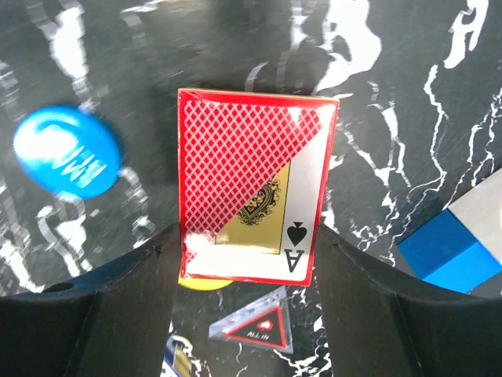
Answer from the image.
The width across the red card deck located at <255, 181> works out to 6.3 cm.
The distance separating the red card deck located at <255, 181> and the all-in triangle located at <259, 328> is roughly 14.7 cm.
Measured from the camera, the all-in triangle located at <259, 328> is 23.2 cm away.
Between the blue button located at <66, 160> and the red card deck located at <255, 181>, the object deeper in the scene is the blue button.
